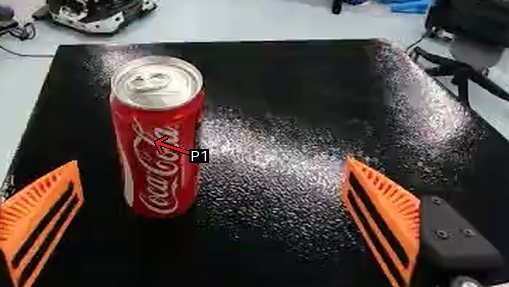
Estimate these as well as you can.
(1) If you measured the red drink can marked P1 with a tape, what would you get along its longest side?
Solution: 11.6cm
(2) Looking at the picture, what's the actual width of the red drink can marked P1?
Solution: 5.3cm
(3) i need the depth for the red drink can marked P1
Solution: 20.7cm
